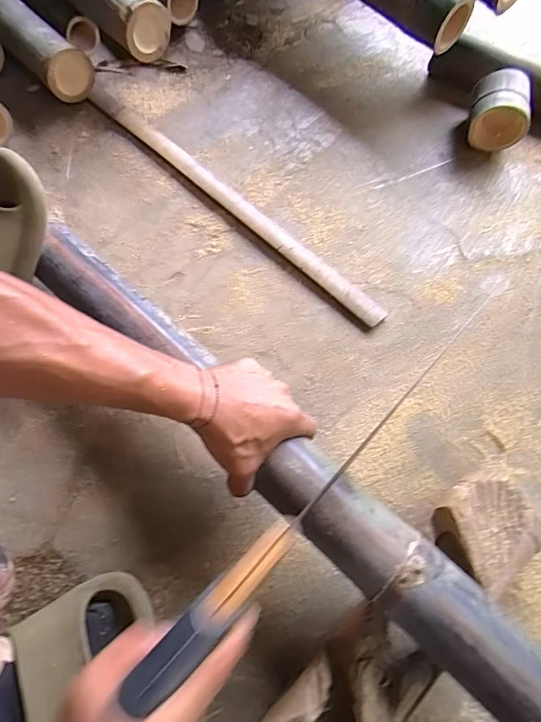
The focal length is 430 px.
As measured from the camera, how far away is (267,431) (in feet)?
1.142

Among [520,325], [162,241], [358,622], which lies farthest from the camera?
[162,241]

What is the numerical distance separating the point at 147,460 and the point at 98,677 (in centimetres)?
24.2

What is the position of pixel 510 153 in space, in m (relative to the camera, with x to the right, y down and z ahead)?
(0.336, -0.290, 0.602)

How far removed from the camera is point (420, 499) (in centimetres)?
45.2

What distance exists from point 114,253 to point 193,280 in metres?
0.120

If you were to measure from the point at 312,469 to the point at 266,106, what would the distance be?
0.566 m

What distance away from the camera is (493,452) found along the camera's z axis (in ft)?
1.531

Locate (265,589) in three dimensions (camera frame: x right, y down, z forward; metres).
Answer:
(-0.005, 0.229, 0.431)

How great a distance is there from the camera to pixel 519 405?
1.585ft

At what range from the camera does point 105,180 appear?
2.018 feet

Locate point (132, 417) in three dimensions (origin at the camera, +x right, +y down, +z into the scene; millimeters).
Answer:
(-161, 66, 495)

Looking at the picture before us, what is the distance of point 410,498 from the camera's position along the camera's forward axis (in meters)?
0.453

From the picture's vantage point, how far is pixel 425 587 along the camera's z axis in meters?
0.320

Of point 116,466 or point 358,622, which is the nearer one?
point 358,622

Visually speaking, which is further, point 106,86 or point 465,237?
point 106,86

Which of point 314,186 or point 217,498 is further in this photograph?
point 314,186

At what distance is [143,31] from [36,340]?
1.806ft

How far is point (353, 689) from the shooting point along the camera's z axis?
347 millimetres

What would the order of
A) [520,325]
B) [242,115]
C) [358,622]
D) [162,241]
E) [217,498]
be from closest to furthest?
[358,622]
[217,498]
[520,325]
[162,241]
[242,115]

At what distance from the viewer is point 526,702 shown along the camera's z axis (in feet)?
0.962

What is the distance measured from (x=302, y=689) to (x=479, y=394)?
34.2cm

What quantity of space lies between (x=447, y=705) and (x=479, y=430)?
259 mm
